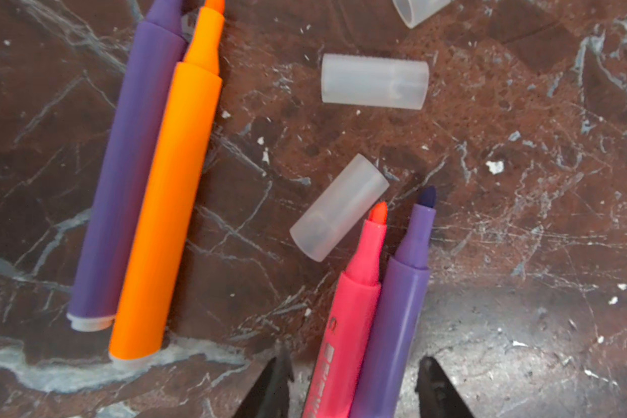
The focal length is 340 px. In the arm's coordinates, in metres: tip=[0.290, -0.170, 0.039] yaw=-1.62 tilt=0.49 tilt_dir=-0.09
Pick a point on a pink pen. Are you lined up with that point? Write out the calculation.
Pink pen: pixel (353, 302)
Where the gripper would land: (348, 348)
Error right in the image ~ 0.001 m
Error up in the image ~ 0.014 m
Image right, in the arm's axes = (cos(yaw), sin(yaw)) = (cos(-1.62), sin(-1.62)) = (-0.049, -0.999)
Image up, in the arm's axes = (-sin(yaw), cos(yaw)) = (0.999, -0.049)
Move = error right * image right + error up * image up = 0.001 * (-0.049, -0.999) + 0.014 * (0.999, -0.049) = (0.014, -0.002) m
Goal = tip + move = (0.290, -0.170) + (0.014, -0.002) = (0.304, -0.172) m
Length of the move = sqrt(0.014**2 + (-0.002)**2) = 0.014 m
Lined up (within 0.02 m)? 0.014 < 0.02, so yes
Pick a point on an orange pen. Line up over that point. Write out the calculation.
Orange pen: pixel (170, 176)
Where the gripper would land: (348, 348)
Error right in the image ~ -0.060 m
Error up in the image ~ 0.054 m
Image right, in the arm's axes = (cos(yaw), sin(yaw)) = (cos(-1.62), sin(-1.62)) = (-0.049, -0.999)
Image up, in the arm's axes = (-sin(yaw), cos(yaw)) = (0.999, -0.049)
Move = error right * image right + error up * image up = -0.060 * (-0.049, -0.999) + 0.054 * (0.999, -0.049) = (0.057, 0.057) m
Goal = tip + move = (0.290, -0.170) + (0.057, 0.057) = (0.347, -0.113) m
Length of the move = sqrt(0.057**2 + 0.057**2) = 0.081 m
Lined up before the move (within 0.02 m)? 0.081 >= 0.02, so no
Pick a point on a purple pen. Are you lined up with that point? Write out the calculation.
Purple pen: pixel (399, 318)
Where the gripper would land: (348, 348)
Error right in the image ~ 0.017 m
Error up in the image ~ 0.009 m
Image right, in the arm's axes = (cos(yaw), sin(yaw)) = (cos(-1.62), sin(-1.62)) = (-0.049, -0.999)
Image up, in the arm's axes = (-sin(yaw), cos(yaw)) = (0.999, -0.049)
Move = error right * image right + error up * image up = 0.017 * (-0.049, -0.999) + 0.009 * (0.999, -0.049) = (0.008, -0.017) m
Goal = tip + move = (0.290, -0.170) + (0.008, -0.017) = (0.298, -0.187) m
Length of the move = sqrt(0.008**2 + (-0.017)**2) = 0.019 m
Lined up (within 0.02 m)? 0.019 < 0.02, so yes
